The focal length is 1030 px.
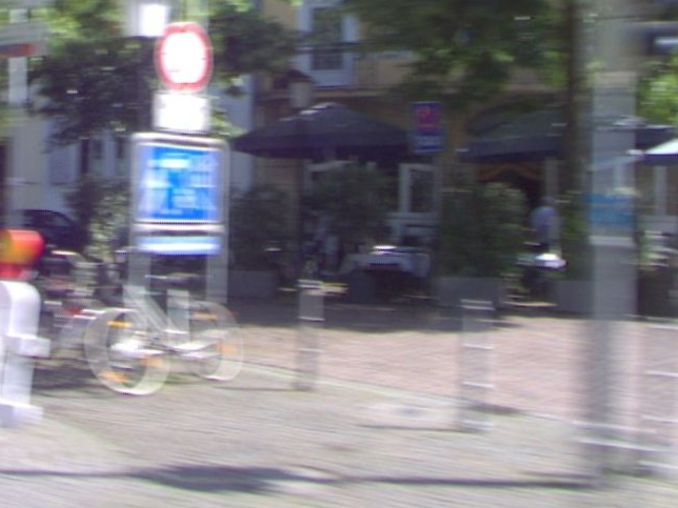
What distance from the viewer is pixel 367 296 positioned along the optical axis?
674 inches

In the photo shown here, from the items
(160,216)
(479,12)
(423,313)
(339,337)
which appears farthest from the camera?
(423,313)

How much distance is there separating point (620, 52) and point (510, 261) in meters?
10.6

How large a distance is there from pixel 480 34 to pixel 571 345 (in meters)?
4.73

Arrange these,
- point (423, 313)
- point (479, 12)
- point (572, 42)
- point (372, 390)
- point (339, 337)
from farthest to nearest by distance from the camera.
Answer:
point (572, 42), point (423, 313), point (479, 12), point (339, 337), point (372, 390)

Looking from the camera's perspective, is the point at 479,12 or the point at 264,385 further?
the point at 479,12

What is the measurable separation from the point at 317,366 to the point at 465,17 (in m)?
6.29

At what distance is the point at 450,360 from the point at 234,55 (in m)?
7.33

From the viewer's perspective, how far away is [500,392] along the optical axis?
379 inches

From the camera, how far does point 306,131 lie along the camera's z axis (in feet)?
58.5

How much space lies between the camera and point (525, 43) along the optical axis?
15751mm

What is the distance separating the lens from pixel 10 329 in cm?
594

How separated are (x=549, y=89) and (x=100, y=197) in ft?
27.6

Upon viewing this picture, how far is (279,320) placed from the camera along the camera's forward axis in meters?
13.6

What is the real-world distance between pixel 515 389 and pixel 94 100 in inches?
405

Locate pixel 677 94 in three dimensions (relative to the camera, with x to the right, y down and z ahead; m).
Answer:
(4.90, -2.35, 17.24)

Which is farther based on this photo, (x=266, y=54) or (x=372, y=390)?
(x=266, y=54)

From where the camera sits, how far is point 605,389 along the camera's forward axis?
20.5 feet

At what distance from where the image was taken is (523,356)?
1155cm

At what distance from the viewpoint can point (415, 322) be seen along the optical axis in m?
14.2

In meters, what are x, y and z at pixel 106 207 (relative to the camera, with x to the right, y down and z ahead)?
(-4.21, -0.80, 18.66)

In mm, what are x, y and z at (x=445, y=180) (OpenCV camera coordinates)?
(2308, -1633, 24887)

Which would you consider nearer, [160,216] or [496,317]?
[160,216]
